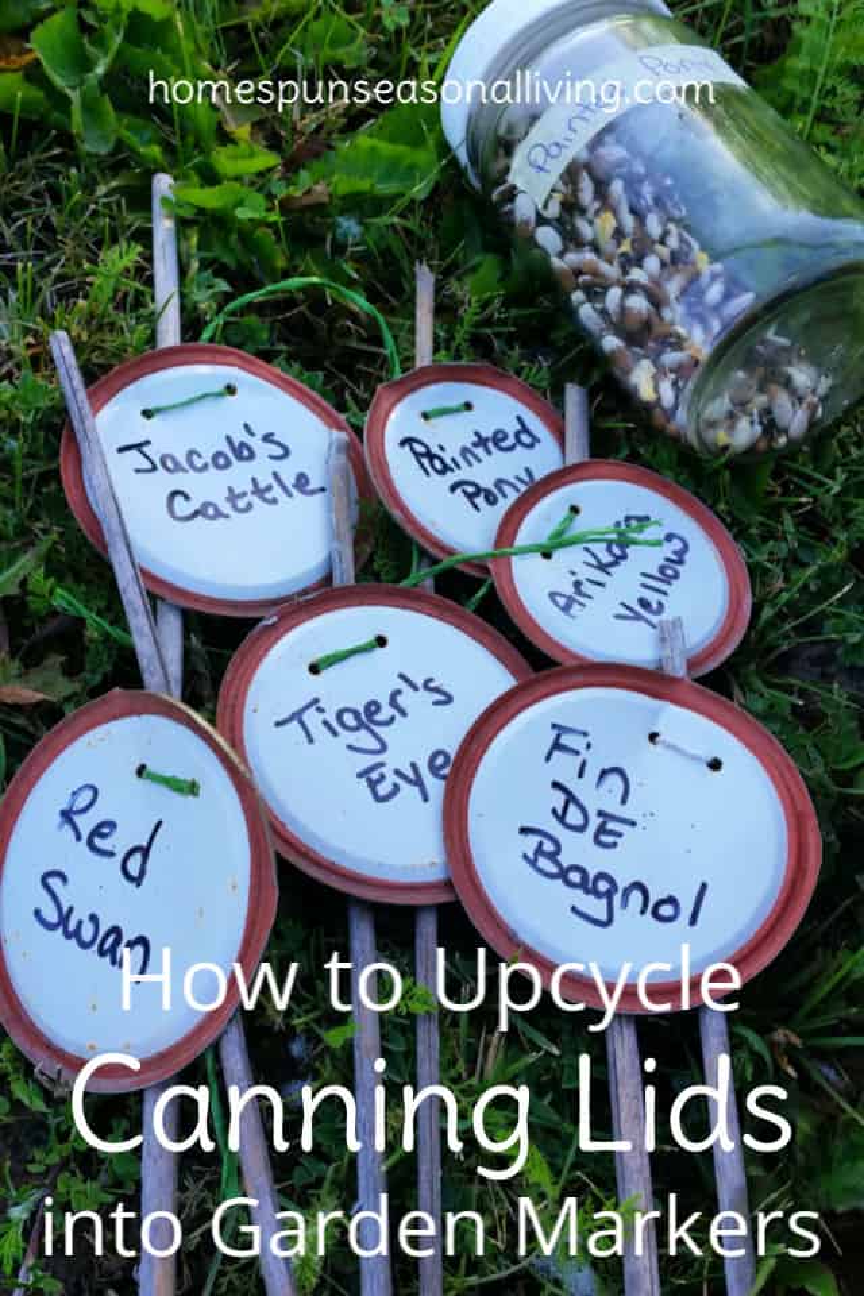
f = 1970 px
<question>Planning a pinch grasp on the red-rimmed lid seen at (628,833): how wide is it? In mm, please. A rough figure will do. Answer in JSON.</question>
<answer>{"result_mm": 89}</answer>
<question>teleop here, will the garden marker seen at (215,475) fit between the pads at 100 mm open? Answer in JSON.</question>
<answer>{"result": true}</answer>
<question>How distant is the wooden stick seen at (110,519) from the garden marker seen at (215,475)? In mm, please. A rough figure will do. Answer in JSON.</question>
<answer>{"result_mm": 34}</answer>
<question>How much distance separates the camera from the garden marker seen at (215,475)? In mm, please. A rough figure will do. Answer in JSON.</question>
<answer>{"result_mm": 513}</answer>
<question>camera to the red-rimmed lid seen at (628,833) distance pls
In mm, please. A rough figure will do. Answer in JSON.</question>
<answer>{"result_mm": 466}</answer>
